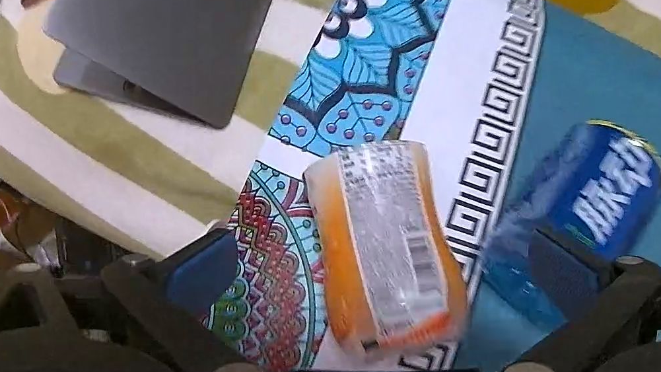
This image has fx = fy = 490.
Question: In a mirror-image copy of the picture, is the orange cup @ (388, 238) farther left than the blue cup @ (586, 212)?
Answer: no

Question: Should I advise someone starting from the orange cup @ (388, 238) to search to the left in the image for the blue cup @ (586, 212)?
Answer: no

